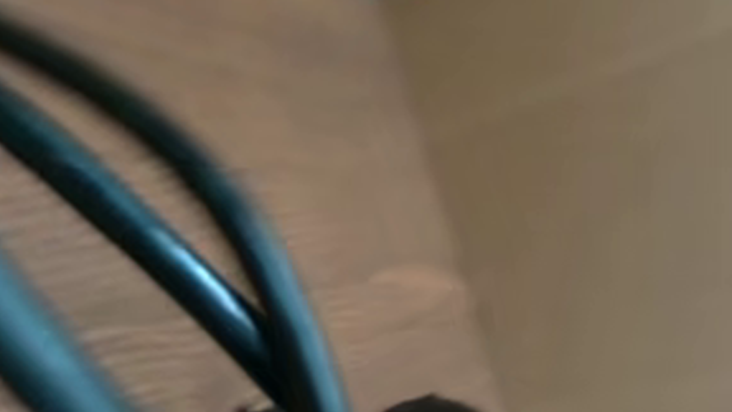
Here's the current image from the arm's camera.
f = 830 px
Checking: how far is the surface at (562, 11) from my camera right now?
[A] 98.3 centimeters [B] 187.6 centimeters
A
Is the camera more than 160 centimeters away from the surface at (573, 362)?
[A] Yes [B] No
B
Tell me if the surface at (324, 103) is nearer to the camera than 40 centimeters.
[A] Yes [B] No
B
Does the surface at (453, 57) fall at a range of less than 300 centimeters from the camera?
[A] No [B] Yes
B
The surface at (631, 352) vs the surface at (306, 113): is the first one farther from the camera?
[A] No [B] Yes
B
